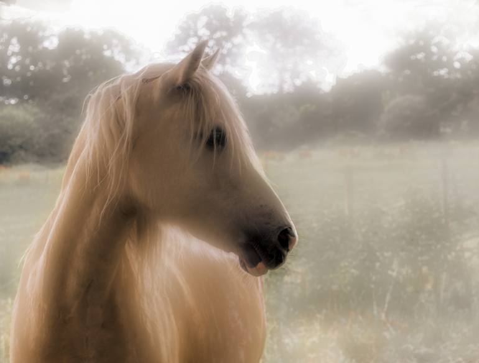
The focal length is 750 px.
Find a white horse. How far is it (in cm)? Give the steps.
Pixel: (155, 230)
Endpoints: (105, 360), (214, 54)
Apparent size = sqrt((214 - 105)**2 + (360 - 54)**2) = 325 px
Actual size ~ 88.0 cm
Distance from the camera = focal length * actual size / apparent size = 750 * 88.0 / 325 = 203.1 cm
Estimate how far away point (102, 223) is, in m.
2.010
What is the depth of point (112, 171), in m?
1.987
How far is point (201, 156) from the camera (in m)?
1.996
